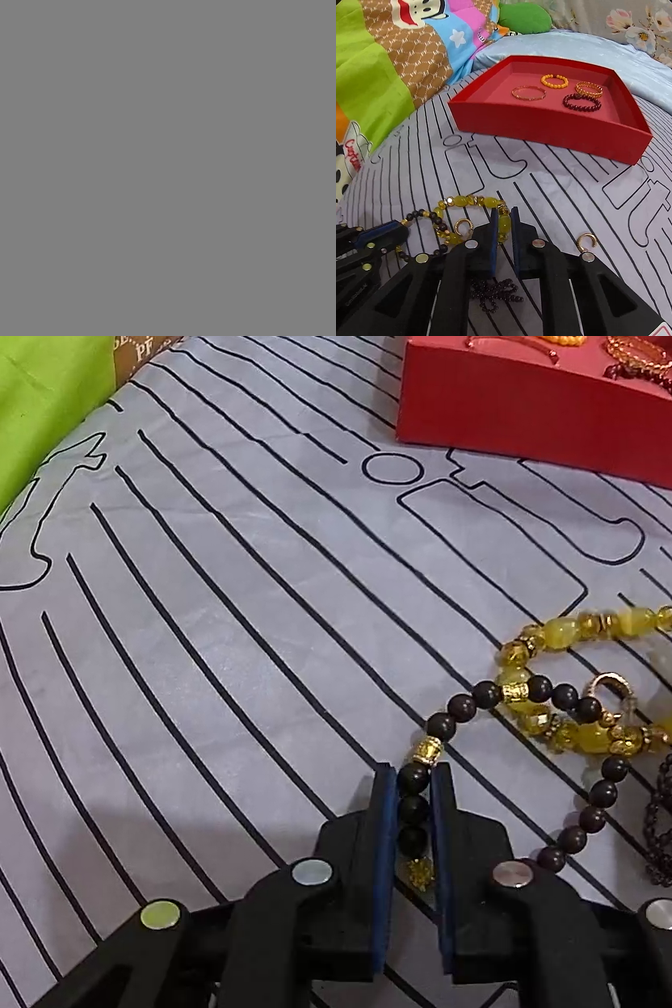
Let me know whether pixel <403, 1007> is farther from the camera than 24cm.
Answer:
No.
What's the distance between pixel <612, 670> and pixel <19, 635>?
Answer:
20.6cm.
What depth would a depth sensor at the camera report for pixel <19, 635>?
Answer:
15.2cm.
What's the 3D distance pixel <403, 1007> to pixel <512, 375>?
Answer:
21.2cm.
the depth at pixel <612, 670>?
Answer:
14.7cm.
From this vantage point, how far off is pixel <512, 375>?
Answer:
15.8cm.
